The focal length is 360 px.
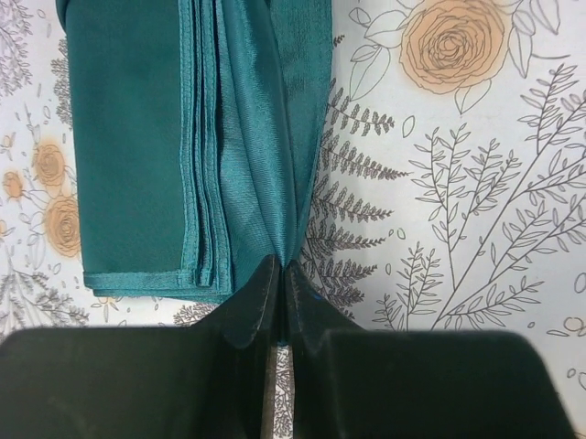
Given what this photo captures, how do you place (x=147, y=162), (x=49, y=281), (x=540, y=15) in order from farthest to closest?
(x=49, y=281), (x=147, y=162), (x=540, y=15)

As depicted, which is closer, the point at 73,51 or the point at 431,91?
the point at 431,91

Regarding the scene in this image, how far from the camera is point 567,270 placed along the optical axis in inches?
5.39

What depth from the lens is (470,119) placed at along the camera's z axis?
144 millimetres

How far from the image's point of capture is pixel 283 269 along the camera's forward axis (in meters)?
0.137

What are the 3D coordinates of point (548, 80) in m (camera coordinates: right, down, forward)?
(0.099, -0.054, 0.134)

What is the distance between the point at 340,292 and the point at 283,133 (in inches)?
3.05

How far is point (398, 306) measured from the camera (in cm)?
16.0

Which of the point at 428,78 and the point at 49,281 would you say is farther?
the point at 49,281

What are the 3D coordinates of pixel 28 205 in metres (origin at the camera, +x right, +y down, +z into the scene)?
(-0.174, -0.012, 0.240)

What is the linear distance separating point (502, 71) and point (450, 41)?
2.3 cm

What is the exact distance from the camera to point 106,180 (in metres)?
0.199

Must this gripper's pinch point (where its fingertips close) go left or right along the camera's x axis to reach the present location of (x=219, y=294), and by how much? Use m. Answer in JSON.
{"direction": "left", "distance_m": 0.033}

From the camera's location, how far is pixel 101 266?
7.93 inches

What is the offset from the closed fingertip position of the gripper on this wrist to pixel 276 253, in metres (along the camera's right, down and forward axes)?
(-0.003, -0.005, 0.002)

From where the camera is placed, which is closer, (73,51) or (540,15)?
(540,15)

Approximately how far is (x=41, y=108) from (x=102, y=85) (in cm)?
6.4

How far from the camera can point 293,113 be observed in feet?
0.537

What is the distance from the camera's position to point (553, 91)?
0.133m

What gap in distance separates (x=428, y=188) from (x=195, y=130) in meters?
0.116

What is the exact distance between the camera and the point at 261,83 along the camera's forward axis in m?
0.159

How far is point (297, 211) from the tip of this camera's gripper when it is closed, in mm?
26

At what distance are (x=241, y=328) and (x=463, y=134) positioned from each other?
0.122 metres

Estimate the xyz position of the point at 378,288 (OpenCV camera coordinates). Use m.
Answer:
(0.042, 0.030, 0.163)

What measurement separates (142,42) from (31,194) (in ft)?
0.432

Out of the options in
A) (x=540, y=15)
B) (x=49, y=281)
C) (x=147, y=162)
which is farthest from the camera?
(x=49, y=281)

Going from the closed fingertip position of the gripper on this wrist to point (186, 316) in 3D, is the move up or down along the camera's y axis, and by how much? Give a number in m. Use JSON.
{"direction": "down", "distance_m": 0.035}
